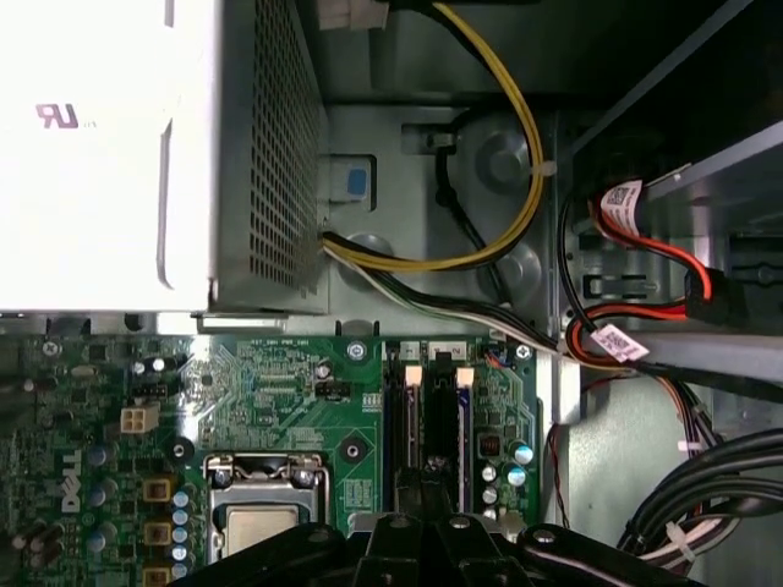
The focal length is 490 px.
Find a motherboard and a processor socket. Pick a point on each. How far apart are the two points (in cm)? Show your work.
Motherboard: at (159, 453), depth ≈ 21.0 cm
Processor socket: at (264, 494), depth ≈ 20.4 cm
Gap in the image plane ≈ 5.0 cm
Depth gap = 21.0 − 20.4 = 0.6 cm
Total distance = √(gap in the image plane² + depth gap²) = √(5.0² + 0.6²) = 5.0 cm
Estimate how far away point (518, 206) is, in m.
0.23
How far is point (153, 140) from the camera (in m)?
0.07
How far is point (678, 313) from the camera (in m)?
0.15
